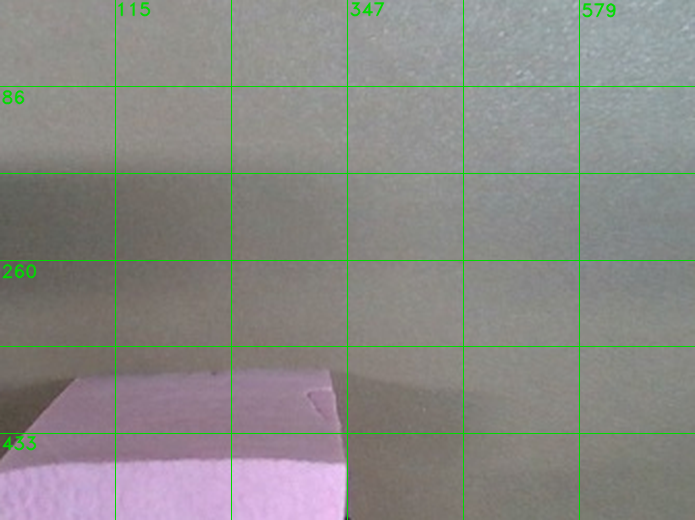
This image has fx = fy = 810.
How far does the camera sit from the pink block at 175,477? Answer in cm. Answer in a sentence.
The distance between the lens and the pink block at 175,477 is 13.1 cm.
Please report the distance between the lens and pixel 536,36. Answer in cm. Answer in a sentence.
Pixel 536,36 lies at roughly 18.1 cm from the camera.
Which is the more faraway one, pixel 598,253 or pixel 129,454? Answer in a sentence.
In this photo, of pixel 598,253 and pixel 129,454, the more distant one is pixel 598,253.
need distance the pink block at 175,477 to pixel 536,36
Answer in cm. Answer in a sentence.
The actual distance between the pink block at 175,477 and pixel 536,36 is close to 12.0 cm.
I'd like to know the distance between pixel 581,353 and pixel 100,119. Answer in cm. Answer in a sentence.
The Euclidean distance from pixel 581,353 to pixel 100,119 measures 12.2 cm.
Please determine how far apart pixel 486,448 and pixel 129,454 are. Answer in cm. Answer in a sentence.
A string stretched from pixel 486,448 to pixel 129,454 would measure 9.4 cm.
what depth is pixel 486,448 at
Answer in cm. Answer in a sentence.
Seen from the camera, pixel 486,448 lies at a depth of 19.6 cm.
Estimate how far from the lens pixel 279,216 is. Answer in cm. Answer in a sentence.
The depth of pixel 279,216 is 17.9 cm.
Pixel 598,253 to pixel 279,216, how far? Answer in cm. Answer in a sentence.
The distance separating pixel 598,253 and pixel 279,216 is roughly 7.3 cm.
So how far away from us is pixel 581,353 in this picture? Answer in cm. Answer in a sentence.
Pixel 581,353 has a depth from the camera of 19.4 cm.
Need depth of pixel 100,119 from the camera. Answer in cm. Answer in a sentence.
The distance between the lens and pixel 100,119 is 17.2 cm.
